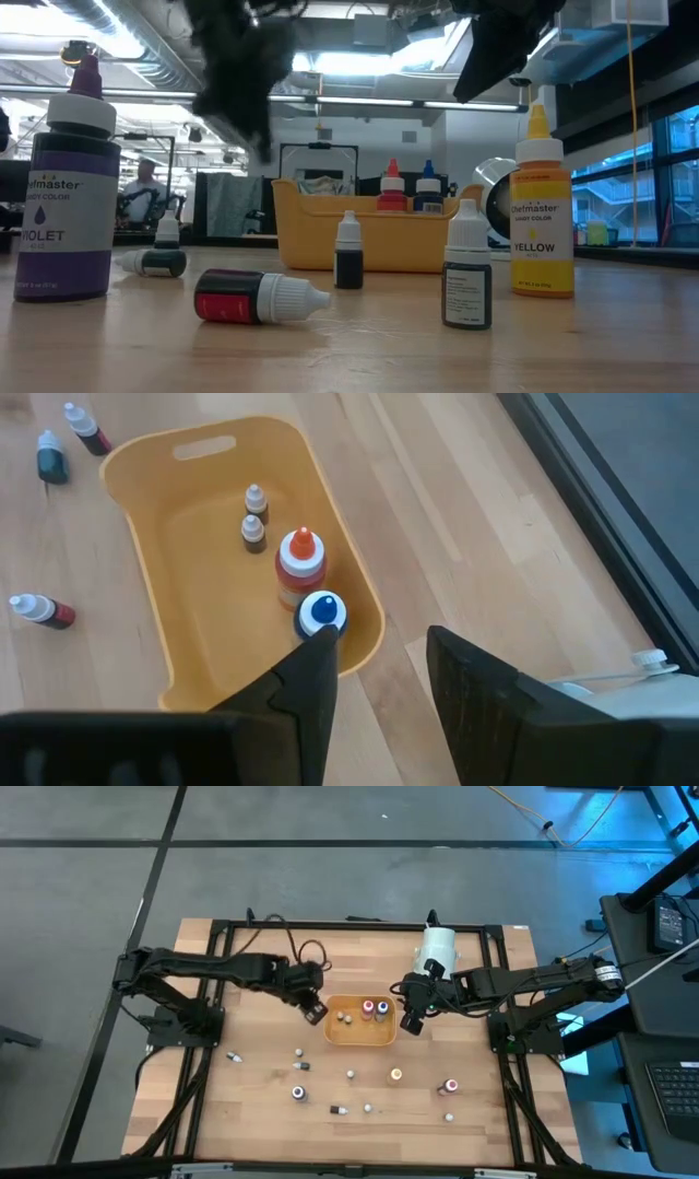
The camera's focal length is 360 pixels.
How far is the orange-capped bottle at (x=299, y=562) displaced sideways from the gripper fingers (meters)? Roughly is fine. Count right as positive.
-0.04
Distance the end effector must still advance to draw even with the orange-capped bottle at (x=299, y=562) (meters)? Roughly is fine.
0.12
